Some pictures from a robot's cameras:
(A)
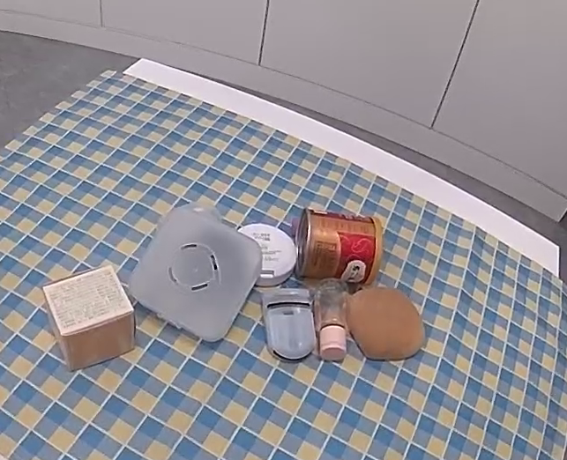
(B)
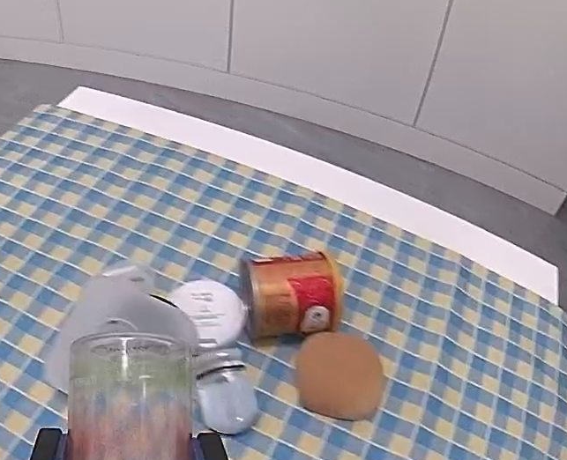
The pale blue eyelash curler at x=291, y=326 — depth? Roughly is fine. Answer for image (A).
~39cm

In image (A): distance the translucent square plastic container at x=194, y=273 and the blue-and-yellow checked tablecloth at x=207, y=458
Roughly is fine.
~13cm

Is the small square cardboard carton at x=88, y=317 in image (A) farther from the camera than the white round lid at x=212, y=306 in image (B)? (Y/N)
N

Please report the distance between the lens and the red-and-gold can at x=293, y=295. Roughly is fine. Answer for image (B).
~35cm

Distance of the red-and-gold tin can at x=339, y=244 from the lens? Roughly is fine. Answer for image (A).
~41cm

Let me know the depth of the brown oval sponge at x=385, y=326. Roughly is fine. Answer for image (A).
~41cm

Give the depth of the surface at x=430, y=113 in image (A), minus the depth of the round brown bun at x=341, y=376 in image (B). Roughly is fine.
96cm

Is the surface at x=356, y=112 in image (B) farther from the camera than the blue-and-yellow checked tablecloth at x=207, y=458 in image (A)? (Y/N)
Y

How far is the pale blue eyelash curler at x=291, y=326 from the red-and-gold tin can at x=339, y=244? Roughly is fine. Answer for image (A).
~7cm

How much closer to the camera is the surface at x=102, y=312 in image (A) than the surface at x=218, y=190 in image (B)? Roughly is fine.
15cm

